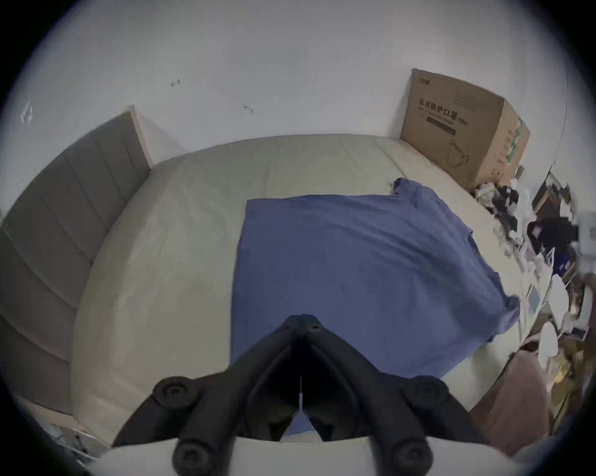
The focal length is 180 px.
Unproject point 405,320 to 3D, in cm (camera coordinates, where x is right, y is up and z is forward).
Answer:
(18.5, -14.2, 26.0)

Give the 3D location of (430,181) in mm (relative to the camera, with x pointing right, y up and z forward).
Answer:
(527, 229, 586)

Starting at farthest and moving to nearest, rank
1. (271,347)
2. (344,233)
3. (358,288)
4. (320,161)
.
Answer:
(320,161)
(344,233)
(358,288)
(271,347)

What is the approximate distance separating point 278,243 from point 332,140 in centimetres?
68.1

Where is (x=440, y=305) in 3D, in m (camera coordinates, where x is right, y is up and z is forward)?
(0.277, -0.131, 0.270)

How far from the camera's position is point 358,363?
0.061m

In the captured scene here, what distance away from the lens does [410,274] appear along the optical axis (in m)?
0.321

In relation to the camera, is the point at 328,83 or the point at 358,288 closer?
the point at 358,288

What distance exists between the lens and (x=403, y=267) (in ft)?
1.090

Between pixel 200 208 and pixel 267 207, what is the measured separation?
19.5 centimetres

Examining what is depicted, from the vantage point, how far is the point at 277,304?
0.288m

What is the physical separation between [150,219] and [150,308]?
0.307 metres

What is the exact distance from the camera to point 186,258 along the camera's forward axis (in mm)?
349

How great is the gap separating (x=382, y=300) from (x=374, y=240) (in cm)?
14.0

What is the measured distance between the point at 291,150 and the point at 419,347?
767mm

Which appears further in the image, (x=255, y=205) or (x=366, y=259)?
(x=255, y=205)

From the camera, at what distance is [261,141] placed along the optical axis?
0.808 meters

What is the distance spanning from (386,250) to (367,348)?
20.8 centimetres

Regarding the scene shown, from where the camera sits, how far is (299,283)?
315 millimetres

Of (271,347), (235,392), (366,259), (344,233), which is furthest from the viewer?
(344,233)

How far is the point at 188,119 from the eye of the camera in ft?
2.211

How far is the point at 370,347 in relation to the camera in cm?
23.6

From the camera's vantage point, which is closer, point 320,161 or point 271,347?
point 271,347
